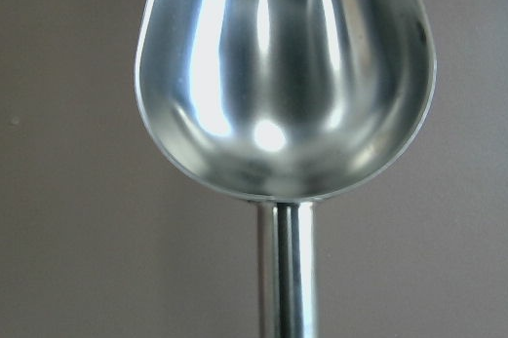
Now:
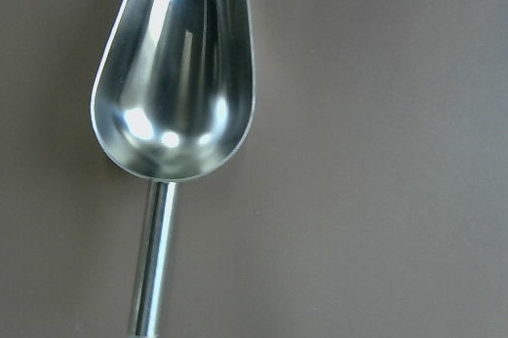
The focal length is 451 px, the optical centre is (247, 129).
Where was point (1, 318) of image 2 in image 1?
out of view
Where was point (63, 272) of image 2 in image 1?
out of view
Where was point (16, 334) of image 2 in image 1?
out of view
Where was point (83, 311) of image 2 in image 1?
out of view
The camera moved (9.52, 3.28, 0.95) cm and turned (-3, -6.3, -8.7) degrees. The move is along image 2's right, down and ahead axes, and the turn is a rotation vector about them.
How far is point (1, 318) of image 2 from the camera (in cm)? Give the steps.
Same point in image 1: out of view, so can't triangulate
Estimated depth ≈ 33.6 cm
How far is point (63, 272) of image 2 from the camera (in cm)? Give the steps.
Same point in image 1: out of view, so can't triangulate
Estimated depth ≈ 33.1 cm
